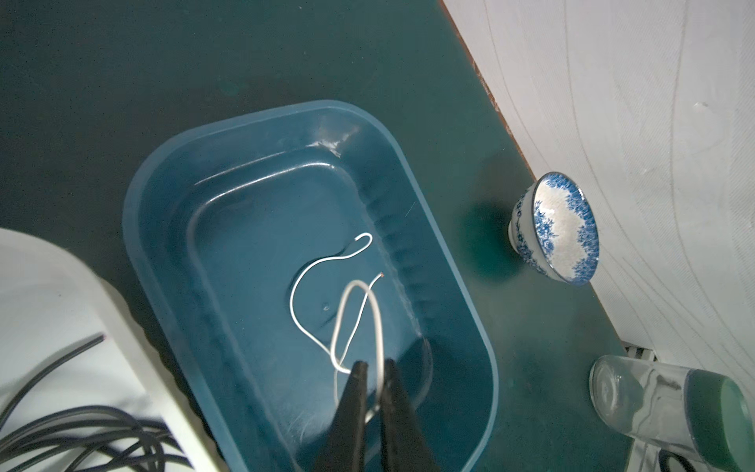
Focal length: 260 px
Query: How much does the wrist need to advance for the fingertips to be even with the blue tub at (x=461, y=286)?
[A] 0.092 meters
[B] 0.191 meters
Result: [A] 0.092 meters
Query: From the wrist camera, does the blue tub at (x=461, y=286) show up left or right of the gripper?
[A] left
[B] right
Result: [B] right
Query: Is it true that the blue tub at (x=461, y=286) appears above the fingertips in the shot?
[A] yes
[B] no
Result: [A] yes
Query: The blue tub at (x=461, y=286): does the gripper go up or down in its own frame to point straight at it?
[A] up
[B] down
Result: [B] down
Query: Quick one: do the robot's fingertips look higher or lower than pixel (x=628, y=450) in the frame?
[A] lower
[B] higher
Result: [B] higher
